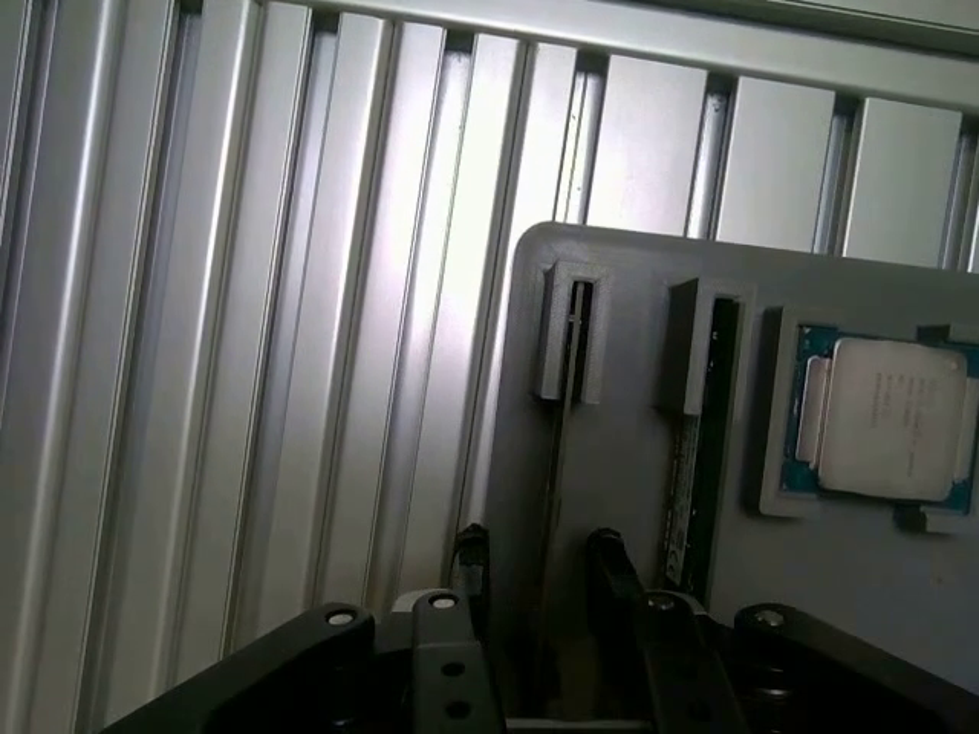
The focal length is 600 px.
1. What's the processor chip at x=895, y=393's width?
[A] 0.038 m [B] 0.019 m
[A] 0.038 m
